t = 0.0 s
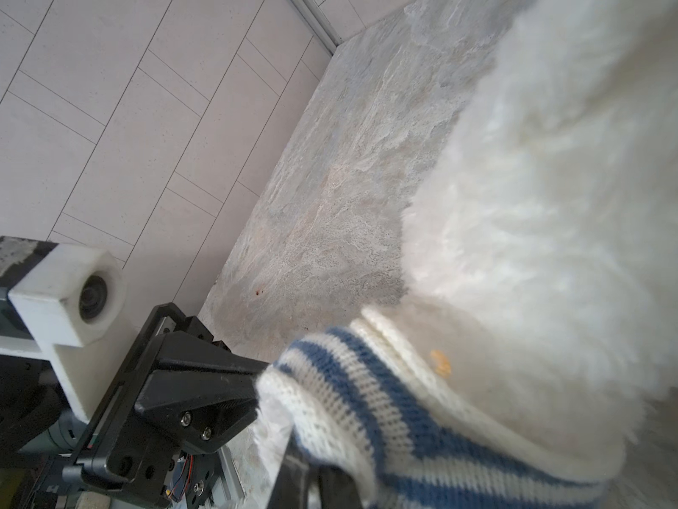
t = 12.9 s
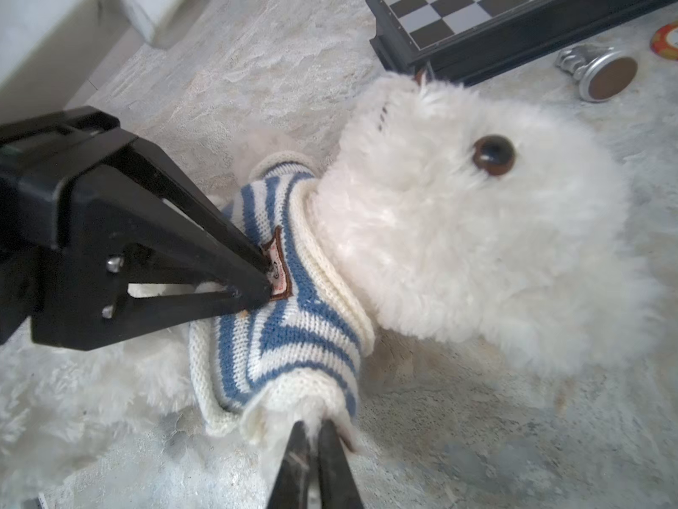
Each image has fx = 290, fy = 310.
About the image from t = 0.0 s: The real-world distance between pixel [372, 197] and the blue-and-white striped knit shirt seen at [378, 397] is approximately 32 cm.
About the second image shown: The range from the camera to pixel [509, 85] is 26 cm.
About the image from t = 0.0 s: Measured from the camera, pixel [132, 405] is 13 cm away.
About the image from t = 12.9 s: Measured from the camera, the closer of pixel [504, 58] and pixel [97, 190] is pixel [97, 190].
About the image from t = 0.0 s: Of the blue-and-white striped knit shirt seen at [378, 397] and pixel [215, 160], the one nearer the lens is the blue-and-white striped knit shirt seen at [378, 397].
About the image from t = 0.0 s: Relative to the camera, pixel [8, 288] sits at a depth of 9 cm.
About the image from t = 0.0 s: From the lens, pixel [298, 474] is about 7 cm away.
